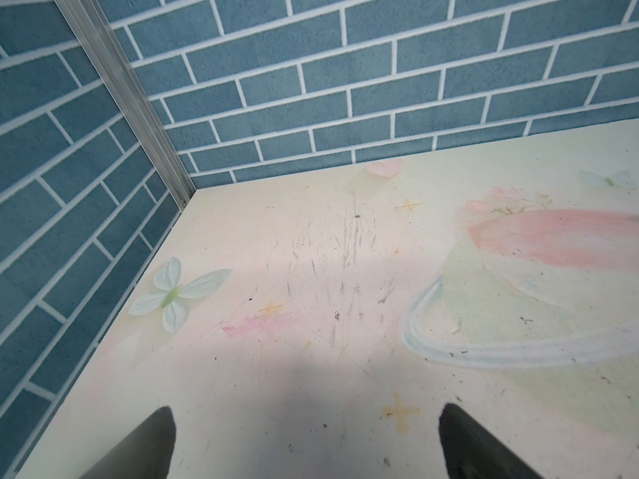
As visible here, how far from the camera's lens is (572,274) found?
0.231 metres

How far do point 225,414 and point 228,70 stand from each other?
1.356 feet

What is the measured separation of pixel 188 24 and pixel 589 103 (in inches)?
21.65

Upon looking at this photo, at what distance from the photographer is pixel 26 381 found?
0.248 m

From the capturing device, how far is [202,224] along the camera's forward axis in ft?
1.289

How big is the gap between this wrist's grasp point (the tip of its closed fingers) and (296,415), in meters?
0.115

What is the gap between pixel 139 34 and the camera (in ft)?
1.244

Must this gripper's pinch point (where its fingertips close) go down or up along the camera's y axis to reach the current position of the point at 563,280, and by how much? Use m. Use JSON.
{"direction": "up", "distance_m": 0.024}

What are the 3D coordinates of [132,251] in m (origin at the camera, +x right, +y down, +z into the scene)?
(-0.284, 0.017, 0.394)

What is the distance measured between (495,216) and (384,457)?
0.245m

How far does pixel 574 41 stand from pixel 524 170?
6.34 inches

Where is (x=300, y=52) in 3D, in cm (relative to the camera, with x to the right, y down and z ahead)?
(-2.8, -23.8, 38.1)

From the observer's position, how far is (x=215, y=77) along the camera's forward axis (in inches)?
15.96

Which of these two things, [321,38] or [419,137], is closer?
[321,38]

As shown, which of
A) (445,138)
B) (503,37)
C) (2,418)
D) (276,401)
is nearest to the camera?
(276,401)

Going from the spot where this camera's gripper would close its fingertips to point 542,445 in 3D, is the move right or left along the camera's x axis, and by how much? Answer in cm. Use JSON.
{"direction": "right", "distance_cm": 13.4}

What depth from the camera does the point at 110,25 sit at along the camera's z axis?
374 mm

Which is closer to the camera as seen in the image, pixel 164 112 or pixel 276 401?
pixel 276 401

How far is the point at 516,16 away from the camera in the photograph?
347 mm

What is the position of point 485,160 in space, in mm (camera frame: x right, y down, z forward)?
(215, -95, 369)

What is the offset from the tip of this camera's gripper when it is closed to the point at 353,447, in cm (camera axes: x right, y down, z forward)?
(2.6, 7.0, 7.6)

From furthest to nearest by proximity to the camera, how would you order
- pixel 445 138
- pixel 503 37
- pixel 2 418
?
pixel 445 138 > pixel 503 37 > pixel 2 418

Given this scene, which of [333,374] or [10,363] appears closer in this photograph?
[333,374]

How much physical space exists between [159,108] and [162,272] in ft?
0.872

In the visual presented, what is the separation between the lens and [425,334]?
214 mm

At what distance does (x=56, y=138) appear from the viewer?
0.310 metres

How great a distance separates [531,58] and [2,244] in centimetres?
63.1
